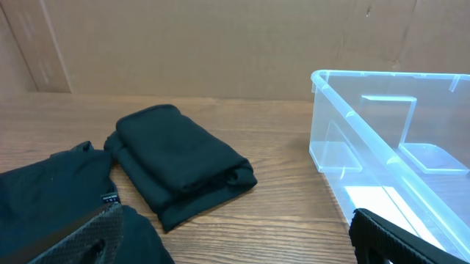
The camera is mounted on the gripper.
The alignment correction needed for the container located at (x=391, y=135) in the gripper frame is 27.6 cm right and 11.7 cm down.
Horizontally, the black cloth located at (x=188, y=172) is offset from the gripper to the left.
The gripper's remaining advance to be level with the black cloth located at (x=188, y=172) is 16.6 cm.
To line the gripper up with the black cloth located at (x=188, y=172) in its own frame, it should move 5.7 cm left and 9.7 cm down.
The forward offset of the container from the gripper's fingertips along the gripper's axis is 30.6 cm.
